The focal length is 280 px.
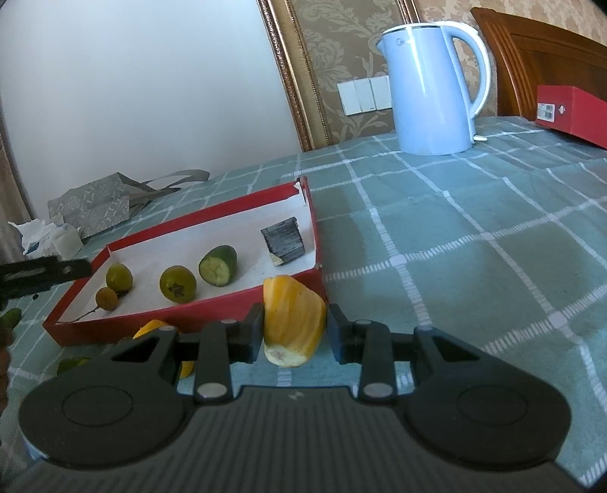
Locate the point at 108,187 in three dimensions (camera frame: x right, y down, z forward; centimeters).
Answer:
(-43.7, -12.7, 54.7)

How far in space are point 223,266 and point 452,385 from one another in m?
0.217

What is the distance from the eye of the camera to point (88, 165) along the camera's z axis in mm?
803

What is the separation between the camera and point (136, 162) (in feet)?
2.650

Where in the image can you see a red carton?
(569,112)

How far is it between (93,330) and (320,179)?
1.232 ft

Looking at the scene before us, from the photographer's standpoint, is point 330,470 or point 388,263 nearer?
point 330,470

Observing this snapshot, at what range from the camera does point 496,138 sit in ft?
1.378

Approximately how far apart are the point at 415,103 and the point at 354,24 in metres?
0.367

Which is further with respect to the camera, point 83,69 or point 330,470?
point 83,69

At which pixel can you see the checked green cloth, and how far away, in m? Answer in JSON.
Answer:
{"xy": [474, 247], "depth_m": 0.201}

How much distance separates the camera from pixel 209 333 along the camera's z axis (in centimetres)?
8.4

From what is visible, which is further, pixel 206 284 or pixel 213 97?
pixel 213 97

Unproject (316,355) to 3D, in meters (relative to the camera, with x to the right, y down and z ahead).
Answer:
(0.013, 0.070, 0.163)

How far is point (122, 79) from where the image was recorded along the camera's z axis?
2.211 feet

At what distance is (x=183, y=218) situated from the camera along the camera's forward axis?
36.2cm

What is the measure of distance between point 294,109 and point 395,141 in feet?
0.896

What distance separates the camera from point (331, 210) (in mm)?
334

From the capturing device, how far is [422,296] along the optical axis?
177 mm
